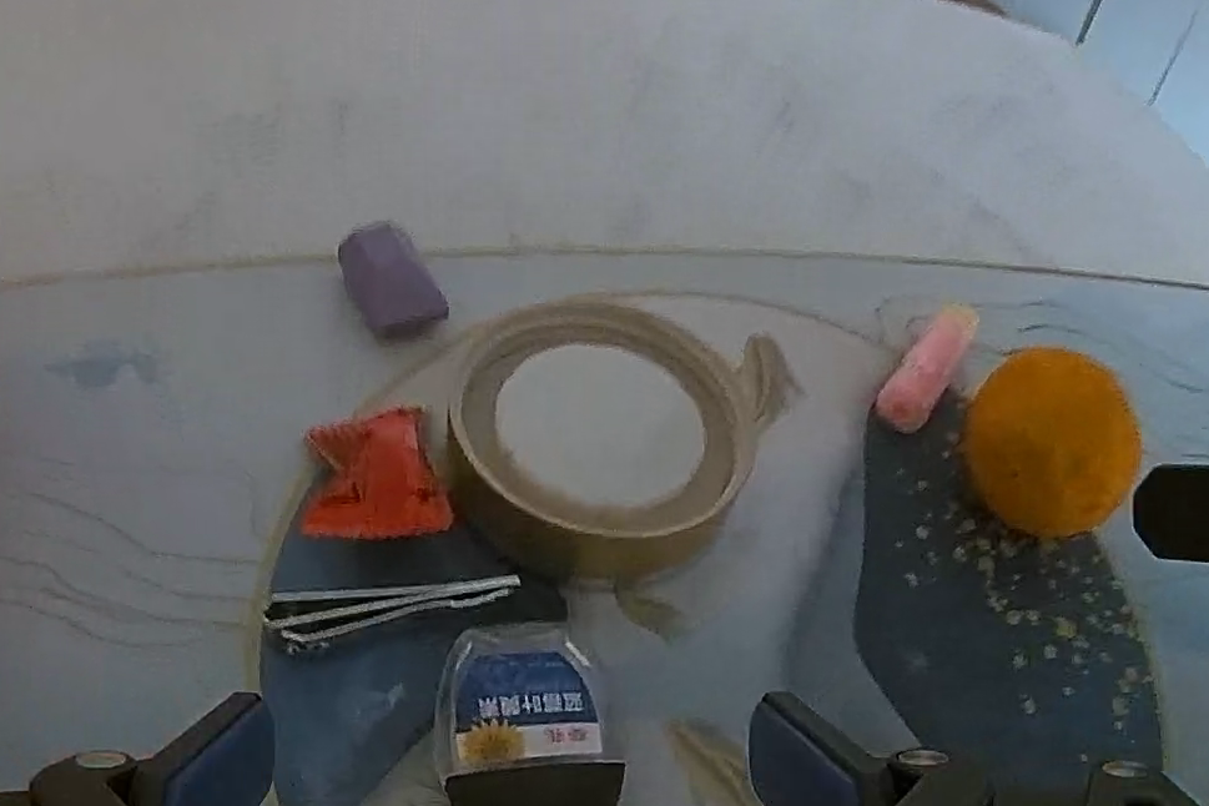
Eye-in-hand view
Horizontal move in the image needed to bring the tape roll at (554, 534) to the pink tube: right.
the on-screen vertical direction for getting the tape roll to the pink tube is up
